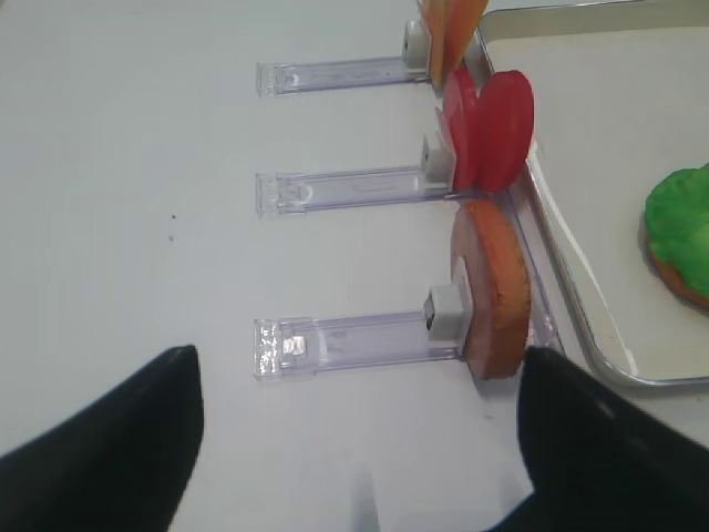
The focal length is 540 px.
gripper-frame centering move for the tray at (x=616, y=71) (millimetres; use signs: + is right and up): [212, 36]
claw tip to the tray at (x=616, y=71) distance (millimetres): 415
